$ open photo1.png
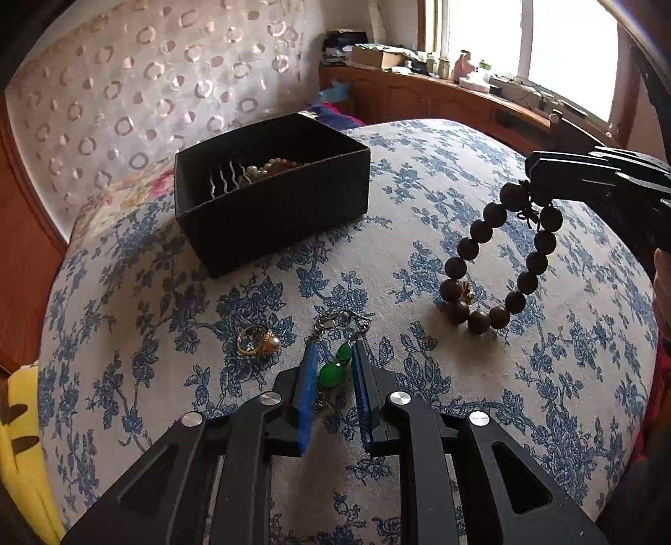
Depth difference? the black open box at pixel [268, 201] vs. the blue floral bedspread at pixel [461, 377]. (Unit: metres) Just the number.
0.024
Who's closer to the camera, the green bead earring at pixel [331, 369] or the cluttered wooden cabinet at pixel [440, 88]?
green bead earring
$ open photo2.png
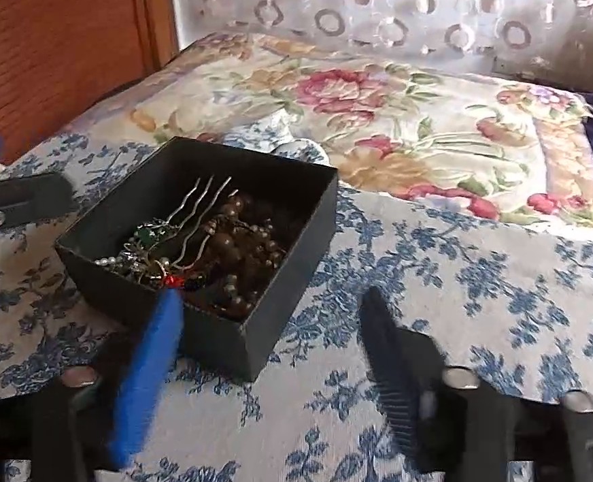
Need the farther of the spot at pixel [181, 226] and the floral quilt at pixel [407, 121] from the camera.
floral quilt at pixel [407, 121]
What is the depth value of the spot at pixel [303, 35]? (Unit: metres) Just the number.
1.994
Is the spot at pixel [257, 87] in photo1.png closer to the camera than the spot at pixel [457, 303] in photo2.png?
no
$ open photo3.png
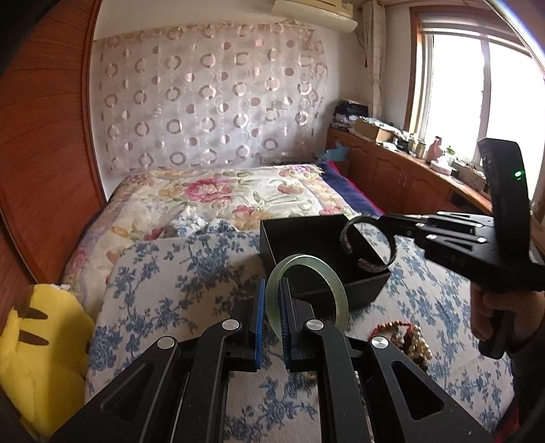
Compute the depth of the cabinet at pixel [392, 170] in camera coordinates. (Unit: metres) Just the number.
1.405
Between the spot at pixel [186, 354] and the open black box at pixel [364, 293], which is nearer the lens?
spot at pixel [186, 354]
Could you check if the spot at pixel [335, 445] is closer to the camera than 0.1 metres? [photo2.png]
no
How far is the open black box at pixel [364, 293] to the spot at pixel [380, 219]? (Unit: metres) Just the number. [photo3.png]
0.085
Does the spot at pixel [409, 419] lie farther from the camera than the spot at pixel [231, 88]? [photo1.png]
no
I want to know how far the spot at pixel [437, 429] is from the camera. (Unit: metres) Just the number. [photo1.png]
0.061
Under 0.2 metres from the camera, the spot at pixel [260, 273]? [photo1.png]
yes
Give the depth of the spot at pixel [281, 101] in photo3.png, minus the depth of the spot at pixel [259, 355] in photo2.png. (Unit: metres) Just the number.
1.568
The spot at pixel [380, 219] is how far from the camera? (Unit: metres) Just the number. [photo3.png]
0.191
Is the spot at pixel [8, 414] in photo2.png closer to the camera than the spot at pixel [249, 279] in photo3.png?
yes
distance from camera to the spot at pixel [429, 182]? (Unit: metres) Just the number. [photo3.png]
1.090
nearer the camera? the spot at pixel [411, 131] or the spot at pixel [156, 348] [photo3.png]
spot at pixel [156, 348]
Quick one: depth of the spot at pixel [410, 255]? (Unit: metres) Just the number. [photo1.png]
0.171
